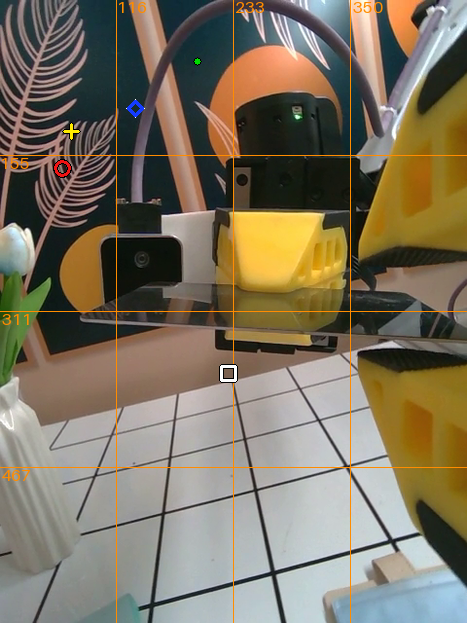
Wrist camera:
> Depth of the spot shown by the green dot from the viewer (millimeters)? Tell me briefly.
The camera is 631 millimetres from the spot shown by the green dot.
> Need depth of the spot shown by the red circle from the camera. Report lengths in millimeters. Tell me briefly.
650 millimetres, roughly.
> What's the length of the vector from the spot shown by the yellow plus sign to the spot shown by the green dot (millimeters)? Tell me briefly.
They're about 239 millimetres apart.
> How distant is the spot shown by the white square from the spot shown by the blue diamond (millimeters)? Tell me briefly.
Straight line: 485 millimetres.
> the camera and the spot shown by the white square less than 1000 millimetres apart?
yes
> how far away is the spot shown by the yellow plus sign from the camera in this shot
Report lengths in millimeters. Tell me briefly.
Close to 638 millimetres.
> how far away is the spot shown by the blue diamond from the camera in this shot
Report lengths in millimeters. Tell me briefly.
Estimated at 638 millimetres.
